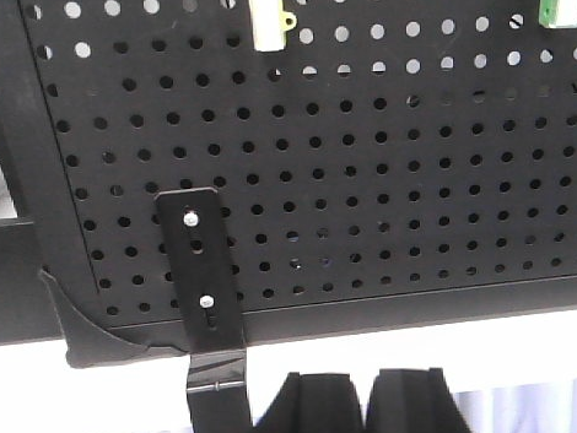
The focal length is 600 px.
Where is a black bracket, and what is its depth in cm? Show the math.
Pixel: (189, 212)
Edges: (186, 331), (242, 323)
Size in the image = sqrt((242 - 186)^2 + (331 - 323)^2) = 57 px
Physical size ≈ 2.9 cm
Distance = focal length * physical size / size in the image = 600 * 2.9 / 57 = 30.5 cm
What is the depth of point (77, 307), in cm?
31.1
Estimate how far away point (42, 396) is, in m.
0.32
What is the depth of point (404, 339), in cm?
34.0
